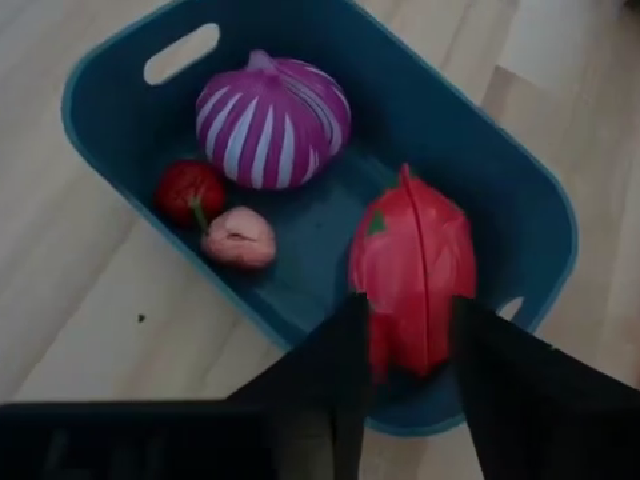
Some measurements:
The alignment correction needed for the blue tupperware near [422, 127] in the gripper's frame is 1cm to the right and 4cm up.
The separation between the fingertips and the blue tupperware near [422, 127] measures 9cm.
